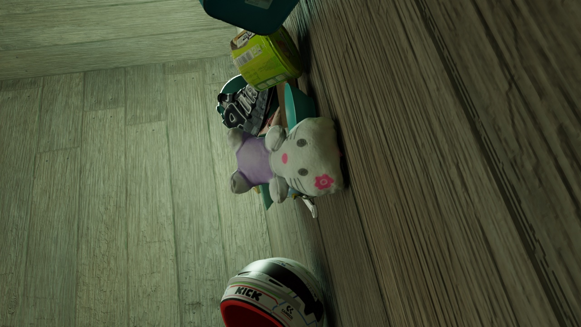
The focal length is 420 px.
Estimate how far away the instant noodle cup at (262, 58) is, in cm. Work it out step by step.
Edges: (236, 66), (296, 45)
True span ≈ 12.7 cm
Span in the image = √((296 - 236)² + (66 - 45)²) = 64 px
Distance = focal length × true span / span in the image = 420 × 12.7 / 64 = 83.3 cm
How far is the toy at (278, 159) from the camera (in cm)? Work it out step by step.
Edges: (229, 178), (343, 179)
True span ≈ 19.2 cm
Span in the image = √((343 - 229)² + (179 - 178)²) = 114 px
Distance = focal length × true span / span in the image = 420 × 19.2 / 114 = 70.7 cm
